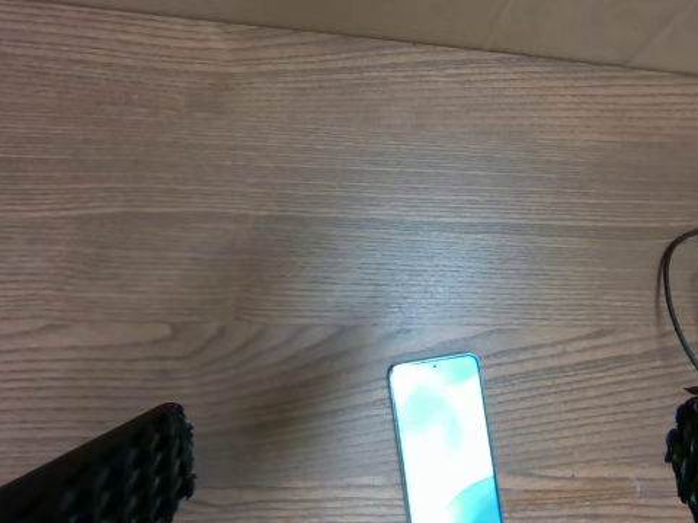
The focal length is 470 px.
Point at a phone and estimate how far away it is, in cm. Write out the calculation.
Position in the image: (438, 394)
Edge pixels: (398, 449), (489, 437)
Span in pixels = √((489 - 398)² + (449 - 437)²) = 92 px
Real span ≈ 7.5 cm
Depth = focal length · real span / span in pixels = 470 · 7.5 / 92 = 38.3 cm
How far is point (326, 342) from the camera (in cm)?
38.3
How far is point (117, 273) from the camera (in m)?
0.362
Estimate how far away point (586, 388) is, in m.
0.418
